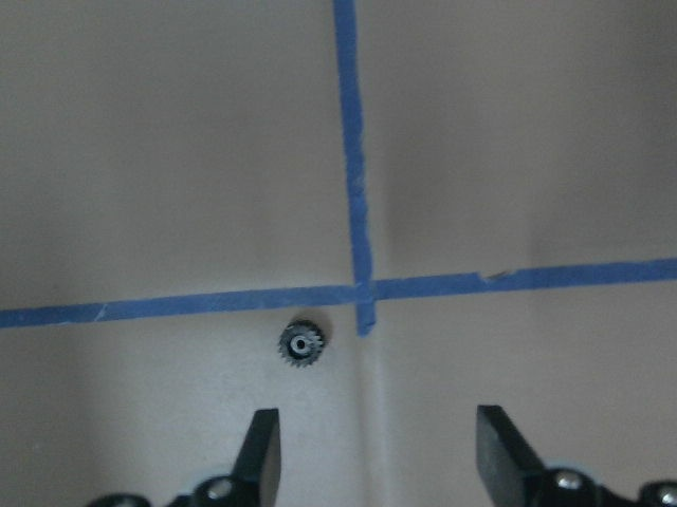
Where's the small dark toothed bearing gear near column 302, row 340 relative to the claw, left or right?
Left.

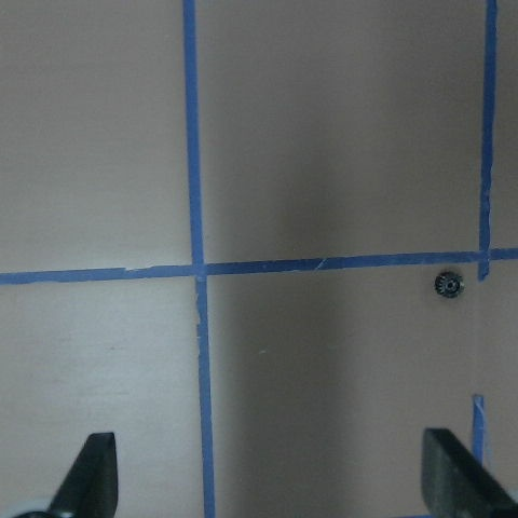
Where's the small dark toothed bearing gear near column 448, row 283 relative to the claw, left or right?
Right.

